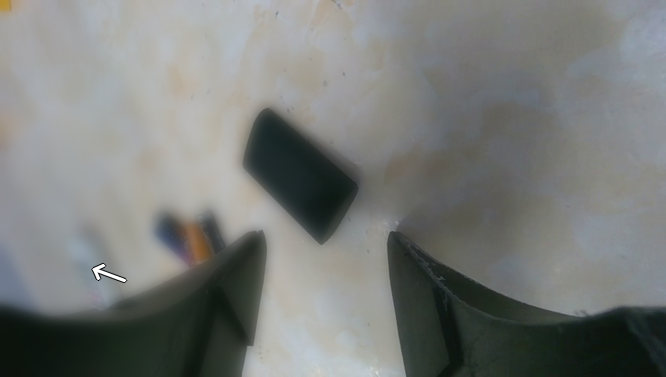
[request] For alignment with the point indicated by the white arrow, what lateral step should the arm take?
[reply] left: 23.8 cm
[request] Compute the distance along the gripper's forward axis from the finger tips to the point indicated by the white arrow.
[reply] 7.9 cm
